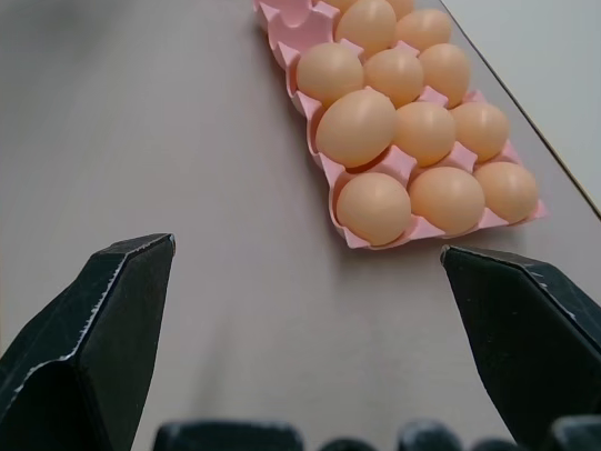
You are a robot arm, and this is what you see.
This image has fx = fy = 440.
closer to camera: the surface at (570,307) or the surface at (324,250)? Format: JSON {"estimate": "surface at (570,307)"}
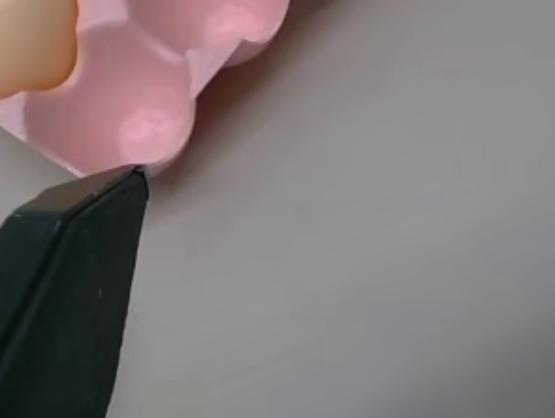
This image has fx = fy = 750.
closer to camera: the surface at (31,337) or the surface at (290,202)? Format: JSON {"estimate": "surface at (31,337)"}
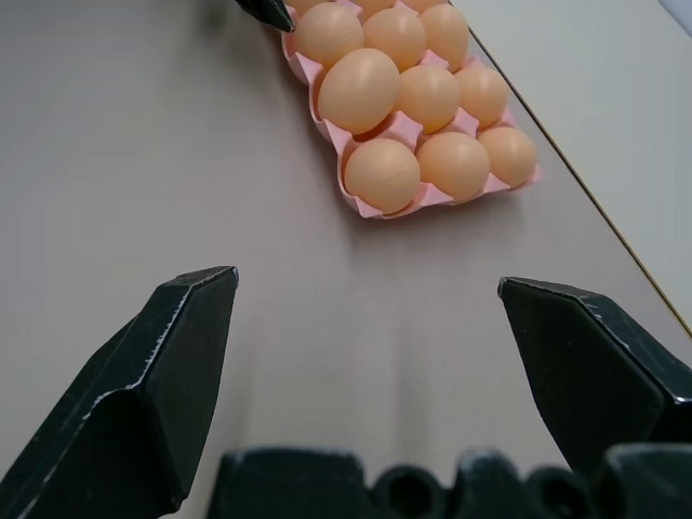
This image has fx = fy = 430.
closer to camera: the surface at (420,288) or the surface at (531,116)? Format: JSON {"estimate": "surface at (420,288)"}
